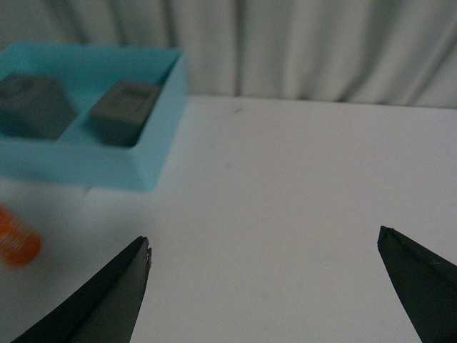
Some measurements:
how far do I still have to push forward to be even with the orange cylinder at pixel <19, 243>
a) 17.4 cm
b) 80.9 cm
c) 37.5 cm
a
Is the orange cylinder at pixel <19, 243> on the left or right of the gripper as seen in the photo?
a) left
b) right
a
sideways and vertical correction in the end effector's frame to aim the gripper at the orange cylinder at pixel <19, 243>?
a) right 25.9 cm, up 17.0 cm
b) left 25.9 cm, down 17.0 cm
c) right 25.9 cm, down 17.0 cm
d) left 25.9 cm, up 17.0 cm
b
